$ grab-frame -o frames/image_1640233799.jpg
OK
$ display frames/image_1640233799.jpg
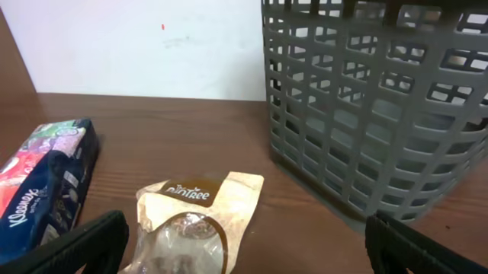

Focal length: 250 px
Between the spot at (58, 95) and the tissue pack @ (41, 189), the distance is 48 cm.
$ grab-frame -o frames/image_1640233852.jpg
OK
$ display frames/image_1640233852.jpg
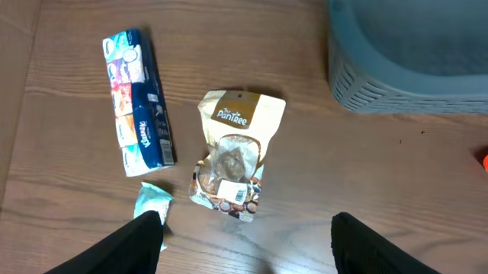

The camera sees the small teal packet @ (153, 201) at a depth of 42 cm.
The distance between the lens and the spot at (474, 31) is 40 cm.
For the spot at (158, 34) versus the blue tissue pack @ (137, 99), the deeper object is the spot at (158, 34).
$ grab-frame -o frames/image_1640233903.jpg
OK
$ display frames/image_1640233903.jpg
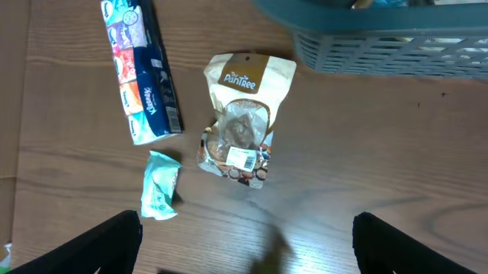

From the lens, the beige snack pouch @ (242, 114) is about 42 cm away.
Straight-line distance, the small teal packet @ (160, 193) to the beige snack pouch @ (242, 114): 20 cm.
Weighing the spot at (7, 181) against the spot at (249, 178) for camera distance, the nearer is the spot at (249, 178).
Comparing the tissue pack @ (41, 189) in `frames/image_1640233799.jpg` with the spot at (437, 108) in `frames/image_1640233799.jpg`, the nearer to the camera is the spot at (437, 108) in `frames/image_1640233799.jpg`.
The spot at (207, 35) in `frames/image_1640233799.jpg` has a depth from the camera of 55 cm.
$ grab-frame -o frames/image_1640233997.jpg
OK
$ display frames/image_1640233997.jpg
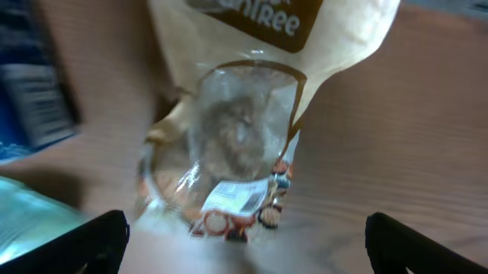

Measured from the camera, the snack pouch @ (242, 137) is 17 cm away.
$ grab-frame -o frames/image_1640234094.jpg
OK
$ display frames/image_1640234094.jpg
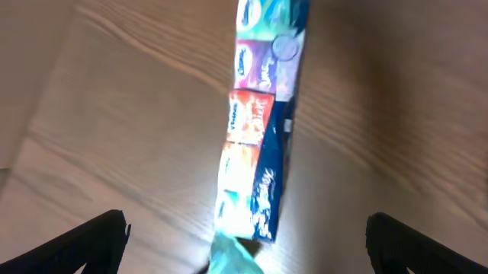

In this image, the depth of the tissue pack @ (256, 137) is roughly 26 cm.
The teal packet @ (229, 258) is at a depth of 30 cm.
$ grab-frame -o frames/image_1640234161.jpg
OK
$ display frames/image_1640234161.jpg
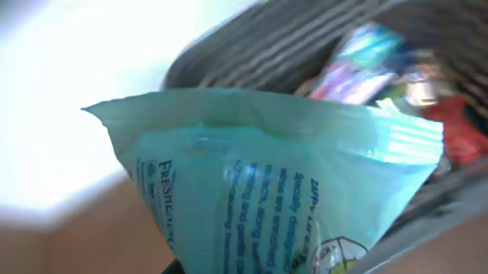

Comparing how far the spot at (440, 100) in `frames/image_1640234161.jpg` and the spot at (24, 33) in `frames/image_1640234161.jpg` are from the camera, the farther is the spot at (440, 100) in `frames/image_1640234161.jpg`.
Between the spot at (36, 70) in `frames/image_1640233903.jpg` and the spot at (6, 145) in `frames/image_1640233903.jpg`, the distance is 18 cm.
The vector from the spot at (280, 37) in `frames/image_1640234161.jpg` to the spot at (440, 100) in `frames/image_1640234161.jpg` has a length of 27 cm.
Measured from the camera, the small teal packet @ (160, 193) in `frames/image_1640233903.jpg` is 43 cm away.
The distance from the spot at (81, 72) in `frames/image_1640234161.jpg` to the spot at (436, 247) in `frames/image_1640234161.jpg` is 61 cm.
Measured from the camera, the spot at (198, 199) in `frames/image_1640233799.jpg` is 27 cm away.
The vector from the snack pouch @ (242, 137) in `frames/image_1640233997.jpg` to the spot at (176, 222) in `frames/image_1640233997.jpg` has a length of 8 cm.
